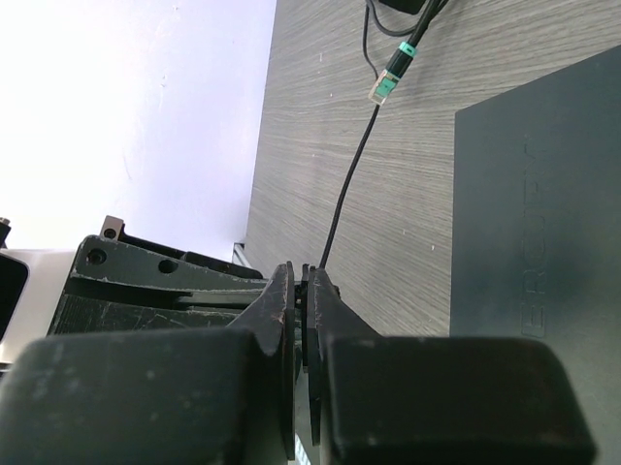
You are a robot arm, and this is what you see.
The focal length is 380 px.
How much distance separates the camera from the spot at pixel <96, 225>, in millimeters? About 688 millimeters
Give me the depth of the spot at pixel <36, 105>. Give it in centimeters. About 61.0 centimeters
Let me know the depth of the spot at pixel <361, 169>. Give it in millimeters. About 356 millimeters
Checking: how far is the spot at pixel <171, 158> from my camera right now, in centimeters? About 70.7 centimeters
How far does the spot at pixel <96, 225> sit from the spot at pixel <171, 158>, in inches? About 7.2 inches
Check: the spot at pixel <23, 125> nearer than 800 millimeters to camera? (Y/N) Y
